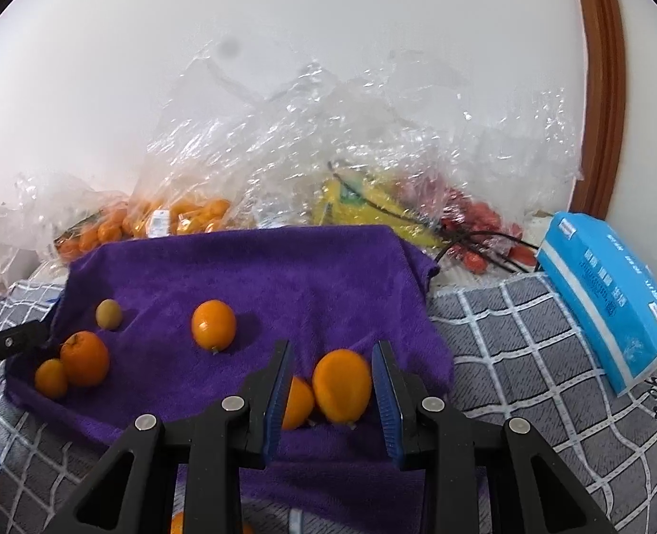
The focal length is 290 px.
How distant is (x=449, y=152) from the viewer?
234 mm

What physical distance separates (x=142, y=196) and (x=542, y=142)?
52.9 cm

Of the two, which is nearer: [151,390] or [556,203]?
[151,390]

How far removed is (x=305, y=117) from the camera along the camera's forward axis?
0.29 meters

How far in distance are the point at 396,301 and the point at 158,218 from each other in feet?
1.01

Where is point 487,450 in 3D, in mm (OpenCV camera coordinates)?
(43, 49, 59)

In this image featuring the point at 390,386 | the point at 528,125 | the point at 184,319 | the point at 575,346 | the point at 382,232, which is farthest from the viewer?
the point at 528,125

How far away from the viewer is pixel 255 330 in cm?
20.9

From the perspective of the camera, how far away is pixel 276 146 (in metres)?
0.31

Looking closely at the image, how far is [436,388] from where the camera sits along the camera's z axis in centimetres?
12.3

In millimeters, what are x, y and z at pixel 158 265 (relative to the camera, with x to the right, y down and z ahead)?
(-178, -3, 271)

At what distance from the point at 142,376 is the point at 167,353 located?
28 mm

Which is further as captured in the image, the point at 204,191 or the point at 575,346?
the point at 204,191

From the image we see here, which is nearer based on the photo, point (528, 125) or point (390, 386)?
point (390, 386)

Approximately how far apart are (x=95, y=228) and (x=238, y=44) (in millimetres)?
335

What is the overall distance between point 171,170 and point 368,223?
26.0 centimetres

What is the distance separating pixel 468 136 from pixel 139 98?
0.47 meters

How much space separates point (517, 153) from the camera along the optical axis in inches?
11.07

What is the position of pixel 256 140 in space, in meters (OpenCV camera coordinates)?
(-0.085, -0.148, 0.315)

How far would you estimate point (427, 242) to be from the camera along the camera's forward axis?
0.883 feet

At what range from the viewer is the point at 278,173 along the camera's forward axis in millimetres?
307

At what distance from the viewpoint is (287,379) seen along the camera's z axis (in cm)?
9.8

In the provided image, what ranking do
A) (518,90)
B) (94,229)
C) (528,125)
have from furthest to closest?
(94,229), (518,90), (528,125)
